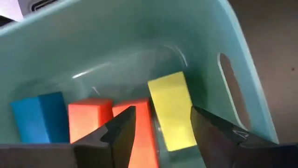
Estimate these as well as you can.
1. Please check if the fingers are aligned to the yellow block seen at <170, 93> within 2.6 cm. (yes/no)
yes
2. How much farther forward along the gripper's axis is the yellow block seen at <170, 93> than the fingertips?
about 11 mm
